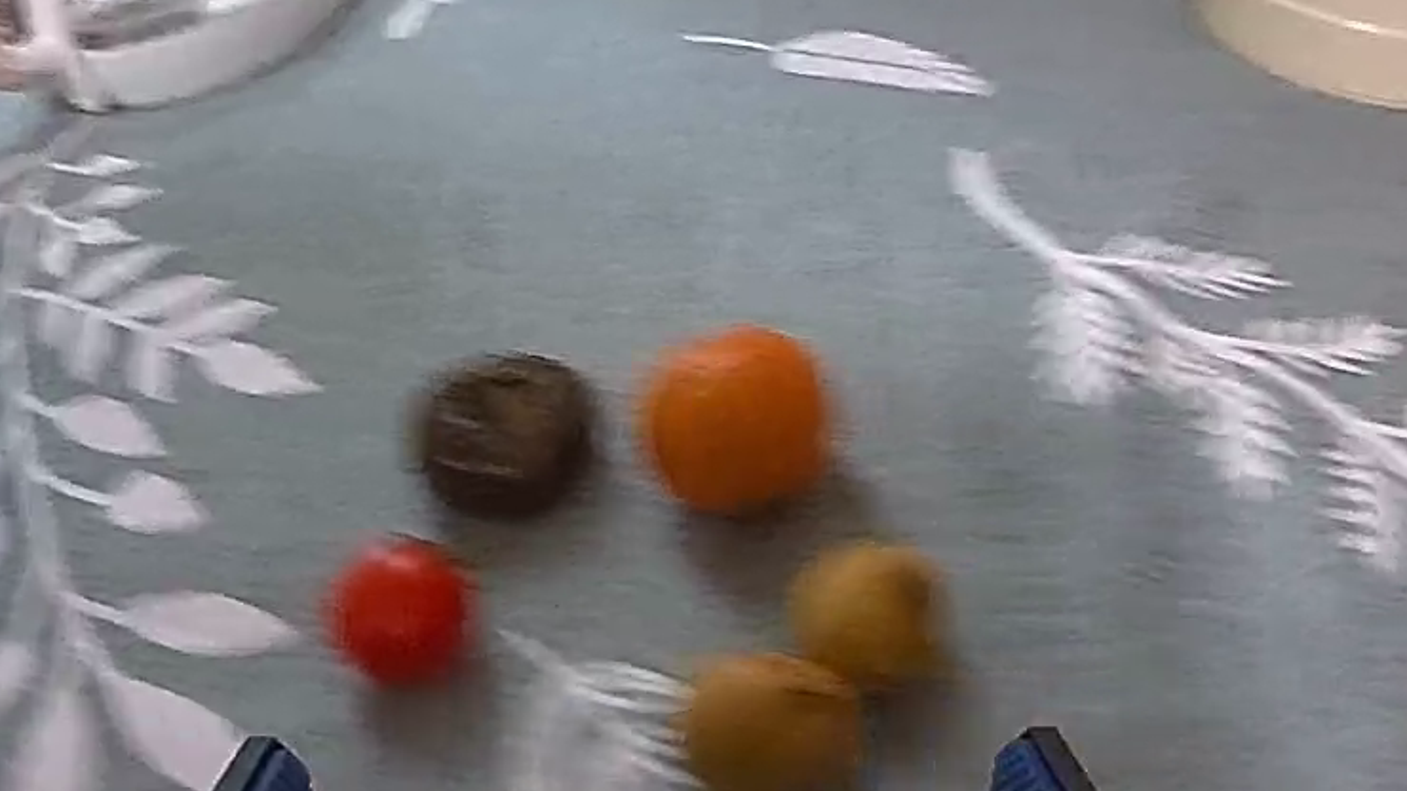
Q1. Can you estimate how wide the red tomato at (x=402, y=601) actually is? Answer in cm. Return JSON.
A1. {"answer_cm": 2.7}

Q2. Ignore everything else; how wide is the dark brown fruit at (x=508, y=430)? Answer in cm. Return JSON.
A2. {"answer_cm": 3.8}

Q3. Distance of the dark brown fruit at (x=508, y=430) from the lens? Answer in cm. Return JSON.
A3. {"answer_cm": 23.7}

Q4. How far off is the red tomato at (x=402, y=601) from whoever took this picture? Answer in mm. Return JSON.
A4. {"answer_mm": 207}

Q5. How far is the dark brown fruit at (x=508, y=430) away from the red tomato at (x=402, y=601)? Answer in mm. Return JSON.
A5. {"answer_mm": 46}

